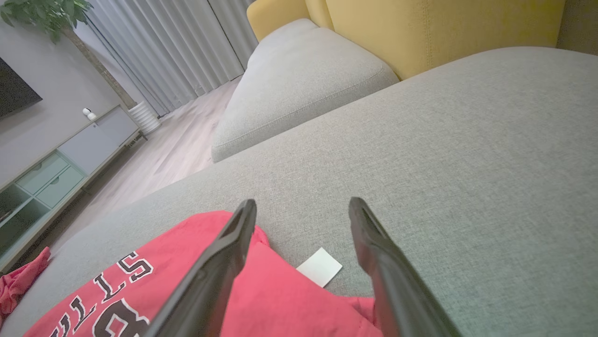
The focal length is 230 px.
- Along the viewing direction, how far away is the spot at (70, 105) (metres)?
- It's about 2.43m away.
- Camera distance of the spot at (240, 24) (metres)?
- It's about 3.15m away.
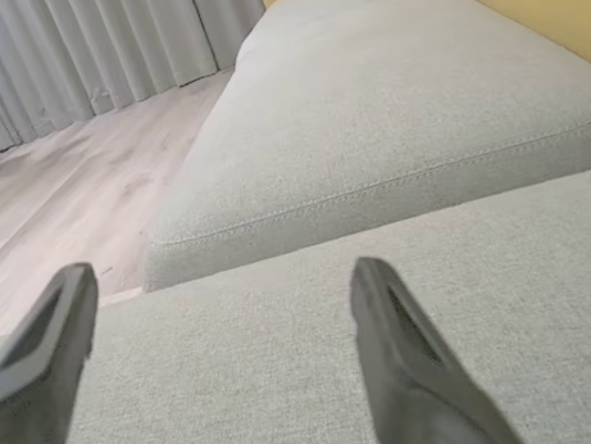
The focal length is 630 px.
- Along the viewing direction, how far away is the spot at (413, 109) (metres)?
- It's about 0.74m away.
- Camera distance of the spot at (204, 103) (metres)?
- It's about 3.14m away.
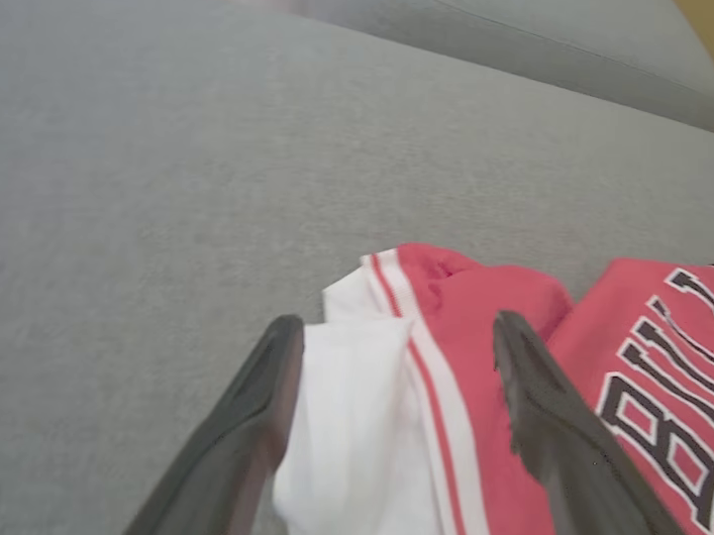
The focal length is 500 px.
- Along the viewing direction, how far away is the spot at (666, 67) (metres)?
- It's about 0.63m away.
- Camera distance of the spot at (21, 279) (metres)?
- It's about 0.20m away.
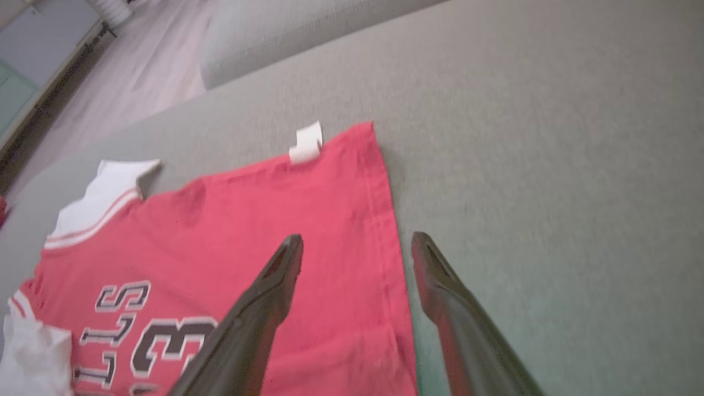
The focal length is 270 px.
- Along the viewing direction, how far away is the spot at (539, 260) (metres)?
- It's about 0.16m away.
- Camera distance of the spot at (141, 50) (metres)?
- It's about 1.83m away.
